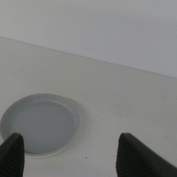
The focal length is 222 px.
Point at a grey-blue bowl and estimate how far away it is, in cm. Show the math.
Position in the image: (40, 123)
Edges: (0, 124), (78, 124)
Span in the image = 78 - 0 = 78 px
Actual span ≈ 18.3 cm
Depth = focal length · actual span / span in the image = 222 · 18.3 / 78 = 52.1 cm
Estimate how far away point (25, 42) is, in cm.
82.8
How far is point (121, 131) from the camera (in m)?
0.509
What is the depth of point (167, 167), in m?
0.082
